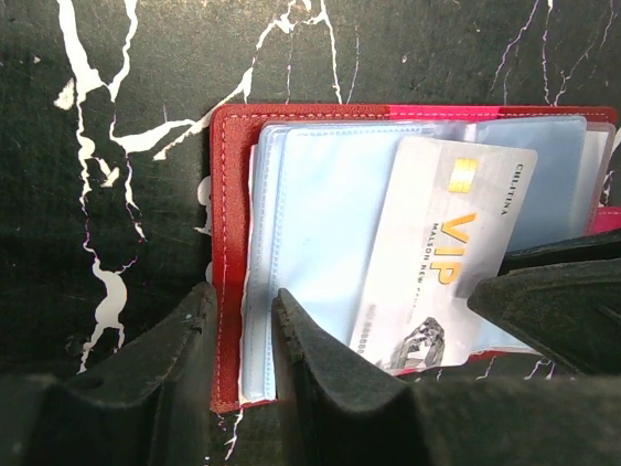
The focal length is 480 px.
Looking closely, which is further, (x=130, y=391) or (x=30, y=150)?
(x=30, y=150)

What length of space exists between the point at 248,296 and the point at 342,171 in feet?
0.158

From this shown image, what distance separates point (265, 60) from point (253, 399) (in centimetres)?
11.0

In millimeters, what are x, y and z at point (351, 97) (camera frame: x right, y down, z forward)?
(12, -41, 149)

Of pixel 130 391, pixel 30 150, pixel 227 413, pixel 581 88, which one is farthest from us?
pixel 581 88

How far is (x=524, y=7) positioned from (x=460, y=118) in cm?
4.2

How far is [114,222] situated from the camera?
129 mm

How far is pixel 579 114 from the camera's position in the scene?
0.628ft

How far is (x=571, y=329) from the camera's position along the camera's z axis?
6.27 inches

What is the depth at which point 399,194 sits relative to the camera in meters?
0.157

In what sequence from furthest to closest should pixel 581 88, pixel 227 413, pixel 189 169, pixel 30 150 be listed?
pixel 581 88, pixel 227 413, pixel 189 169, pixel 30 150

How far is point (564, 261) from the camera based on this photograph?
0.177 metres

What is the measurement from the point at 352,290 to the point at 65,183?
0.095 metres

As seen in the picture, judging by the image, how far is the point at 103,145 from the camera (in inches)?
4.79

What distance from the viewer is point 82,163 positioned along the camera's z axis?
12.1cm

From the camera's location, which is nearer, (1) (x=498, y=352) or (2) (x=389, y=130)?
(2) (x=389, y=130)

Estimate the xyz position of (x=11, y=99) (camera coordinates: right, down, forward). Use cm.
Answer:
(-7.3, -3.3, 10.9)

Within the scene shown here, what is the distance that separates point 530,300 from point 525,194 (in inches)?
1.63

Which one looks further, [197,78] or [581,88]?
[581,88]

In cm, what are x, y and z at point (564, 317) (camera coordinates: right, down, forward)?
(7.9, 2.7, 15.9)

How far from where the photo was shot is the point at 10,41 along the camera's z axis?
0.105 m

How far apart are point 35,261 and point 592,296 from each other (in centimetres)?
16.2

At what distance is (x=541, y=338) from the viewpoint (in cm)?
16.6
